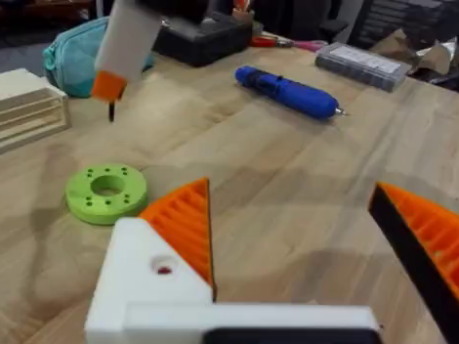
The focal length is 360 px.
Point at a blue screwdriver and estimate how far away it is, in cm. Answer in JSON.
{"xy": [301, 97], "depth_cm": 61.9}
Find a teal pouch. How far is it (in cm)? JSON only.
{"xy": [70, 53], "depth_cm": 55.8}
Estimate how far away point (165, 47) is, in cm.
77.2
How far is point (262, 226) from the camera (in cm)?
40.3
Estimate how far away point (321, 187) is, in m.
0.475
